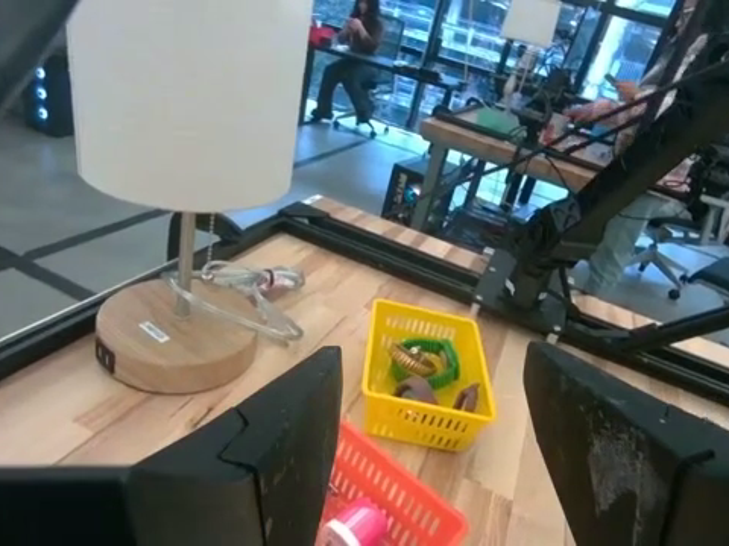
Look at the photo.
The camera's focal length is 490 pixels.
Measured from the camera, the spot at (292, 231) is 755 mm away.
Looking through the camera, the spot at (199, 226) is about 660 mm away.
The Euclidean distance from the spot at (72, 235) to the spot at (79, 257) measures 206 mm.
Looking at the spot at (79, 257) and the spot at (129, 129), the one further back is the spot at (79, 257).
Seen from the camera, of the spot at (187, 188) and the spot at (708, 511) the further one is the spot at (187, 188).
The straight-line distance between the spot at (187, 188) and the spot at (708, 511) is 341 mm.
Measured from the camera, the spot at (72, 235) is 2322 mm away.
